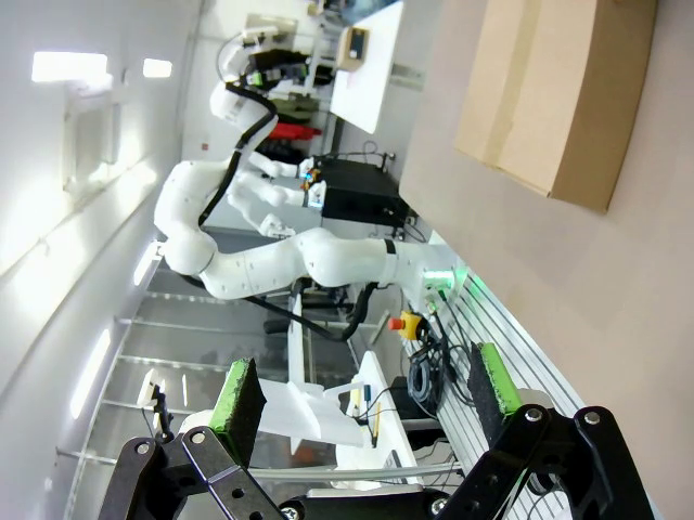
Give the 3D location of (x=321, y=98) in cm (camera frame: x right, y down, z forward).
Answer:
(-37.6, -240.5, 527.7)

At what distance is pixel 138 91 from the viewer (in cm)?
319.0

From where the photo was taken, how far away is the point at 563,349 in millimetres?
461

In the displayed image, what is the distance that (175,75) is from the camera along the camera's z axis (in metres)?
4.215

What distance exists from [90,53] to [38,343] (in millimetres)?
2065

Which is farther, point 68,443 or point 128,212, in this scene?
point 128,212

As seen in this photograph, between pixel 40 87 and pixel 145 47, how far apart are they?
185.7 cm

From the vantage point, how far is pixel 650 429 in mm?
305

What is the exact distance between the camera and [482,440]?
0.783m

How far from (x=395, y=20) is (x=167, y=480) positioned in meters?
1.696

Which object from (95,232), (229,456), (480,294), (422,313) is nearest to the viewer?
(229,456)

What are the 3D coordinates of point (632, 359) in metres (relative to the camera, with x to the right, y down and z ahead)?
(0.314, 0.102, 0.348)

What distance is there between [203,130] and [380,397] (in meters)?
5.363

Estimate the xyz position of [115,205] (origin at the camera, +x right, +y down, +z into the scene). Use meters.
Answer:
(-2.123, -0.564, 3.158)

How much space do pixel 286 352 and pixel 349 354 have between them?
0.685 metres

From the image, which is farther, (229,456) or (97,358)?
(97,358)

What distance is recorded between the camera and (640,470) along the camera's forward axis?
11.81 inches

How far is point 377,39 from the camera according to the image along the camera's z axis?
61.88 inches

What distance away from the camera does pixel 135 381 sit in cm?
327.9

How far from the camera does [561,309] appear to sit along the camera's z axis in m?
0.476

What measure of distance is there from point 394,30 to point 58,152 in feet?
7.145

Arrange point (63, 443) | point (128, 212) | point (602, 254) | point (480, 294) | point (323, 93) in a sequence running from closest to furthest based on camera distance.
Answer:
point (602, 254) < point (480, 294) < point (63, 443) < point (128, 212) < point (323, 93)

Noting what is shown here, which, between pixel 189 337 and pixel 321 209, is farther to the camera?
pixel 189 337
